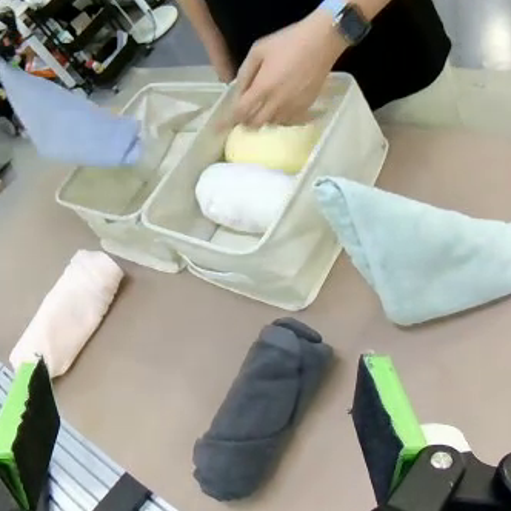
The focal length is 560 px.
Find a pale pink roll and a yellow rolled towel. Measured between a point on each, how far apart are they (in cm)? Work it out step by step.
Pale pink roll: at (68, 310), depth ~ 82.5 cm
Yellow rolled towel: at (273, 146), depth ~ 76.5 cm
Gap across the image ~ 38.5 cm
Depth gap = 82.5 - 76.5 = 6.0 cm
Straight-line distance = sqrt(gap across the image**2 + depth gap**2) = sqrt(38.5**2 + 6.0**2) = 39.0 cm
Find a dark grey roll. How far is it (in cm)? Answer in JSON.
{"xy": [259, 411], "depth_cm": 55.5}
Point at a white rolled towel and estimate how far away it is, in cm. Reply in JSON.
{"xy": [240, 194], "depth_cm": 74.8}
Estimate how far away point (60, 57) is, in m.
3.308
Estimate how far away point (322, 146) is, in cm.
63.5
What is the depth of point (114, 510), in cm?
78.4
